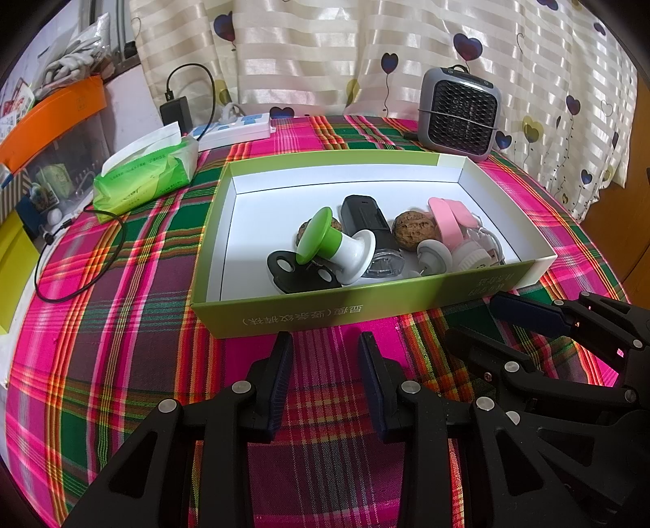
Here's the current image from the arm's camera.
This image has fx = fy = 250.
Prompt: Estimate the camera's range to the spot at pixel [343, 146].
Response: 300 millimetres

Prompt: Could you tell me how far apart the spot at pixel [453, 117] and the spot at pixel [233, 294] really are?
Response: 344 millimetres

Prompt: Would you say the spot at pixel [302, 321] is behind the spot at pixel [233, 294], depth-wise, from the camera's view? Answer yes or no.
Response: no

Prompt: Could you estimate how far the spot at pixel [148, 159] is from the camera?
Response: 212 millimetres

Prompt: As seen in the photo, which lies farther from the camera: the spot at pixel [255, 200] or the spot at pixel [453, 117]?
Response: the spot at pixel [453, 117]

